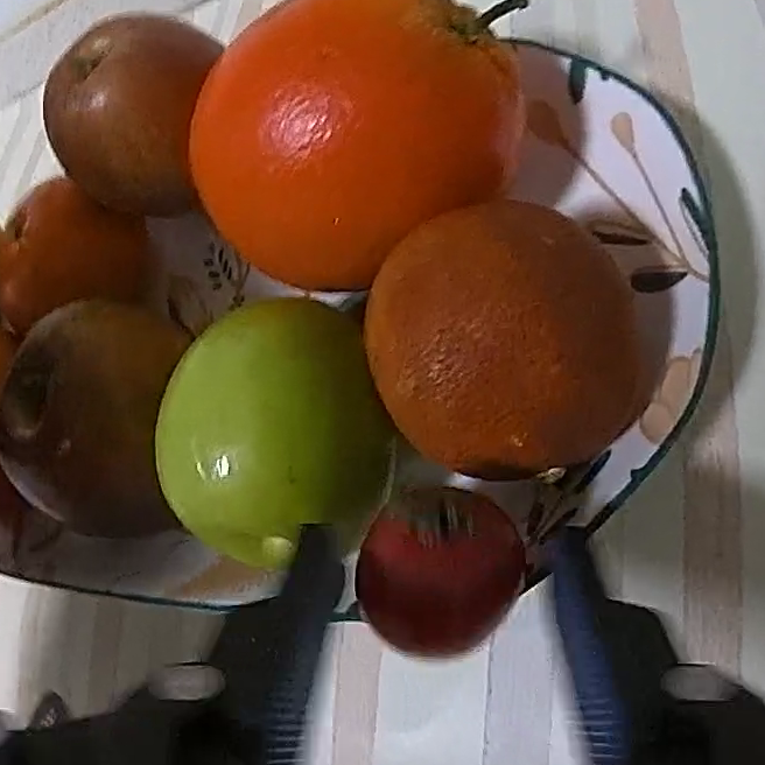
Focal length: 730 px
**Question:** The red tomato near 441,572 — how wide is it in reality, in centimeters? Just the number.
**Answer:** 2.7

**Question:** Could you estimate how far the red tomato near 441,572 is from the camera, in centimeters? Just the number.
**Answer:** 11.4

